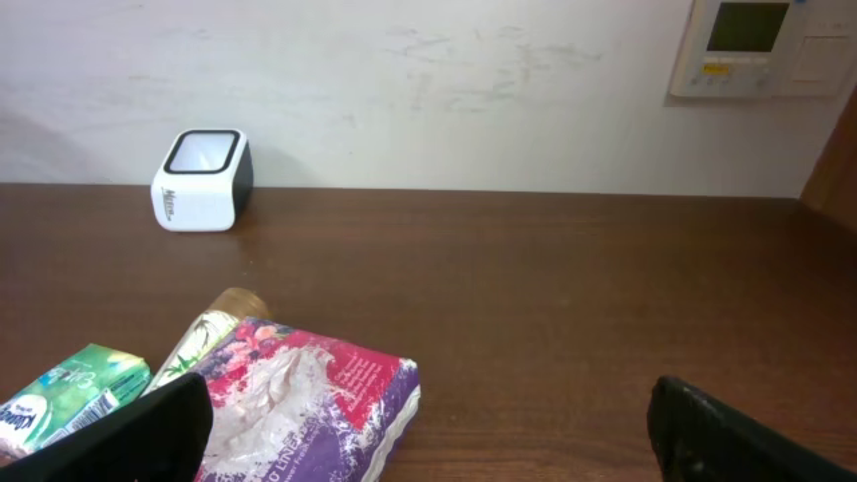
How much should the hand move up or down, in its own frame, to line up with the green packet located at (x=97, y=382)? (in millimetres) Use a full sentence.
The TCP, moving up or down in the gripper frame to center on the green packet located at (x=97, y=382), needs to go 123 millimetres down.
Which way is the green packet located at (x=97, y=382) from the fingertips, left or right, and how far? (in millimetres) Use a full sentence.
I need to move sideways to line up with the green packet located at (x=97, y=382), and the move is 207 millimetres left.
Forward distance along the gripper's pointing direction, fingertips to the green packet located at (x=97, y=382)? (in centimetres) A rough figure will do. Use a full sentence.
Along the tool axis, the green packet located at (x=97, y=382) sits beyond the tool tip by 14 centimetres.
